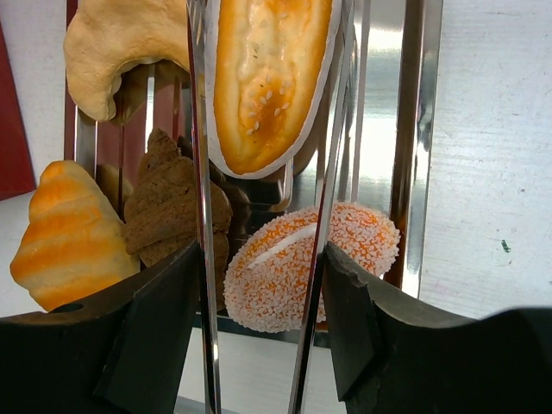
<question>If the gripper were lined up over the oval seeded loaf near <263, 78> but meant to reach the dark brown croissant near <168, 203>, which way should it shift in the image, right or left?</question>
<answer>left</answer>
<question>To nest the dark brown croissant near <168, 203> onto the pinkish sugared roll near <276, 277>, which horizontal direction must the dark brown croissant near <168, 203> move as the camera sees it: left or right?</question>
<answer>right</answer>
